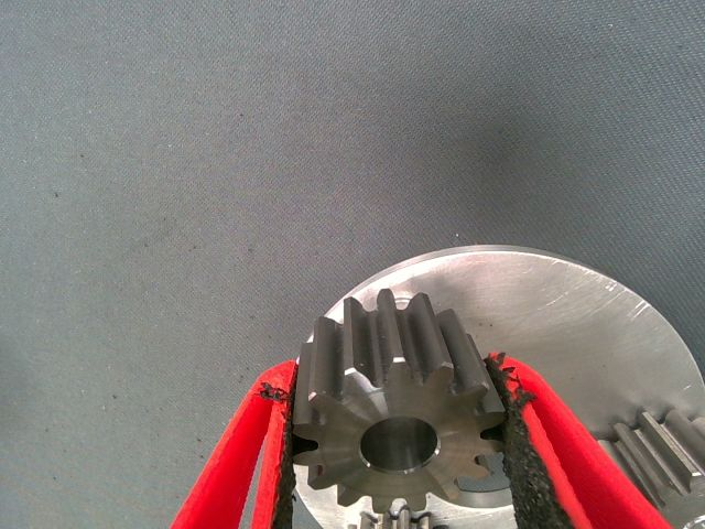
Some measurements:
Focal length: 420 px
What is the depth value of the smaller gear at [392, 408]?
3.1 inches
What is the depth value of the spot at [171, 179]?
5.6 inches
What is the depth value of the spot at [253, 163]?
5.4 inches
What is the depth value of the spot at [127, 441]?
6.9 inches
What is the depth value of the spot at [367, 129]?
5.1 inches
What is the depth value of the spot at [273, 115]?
5.2 inches
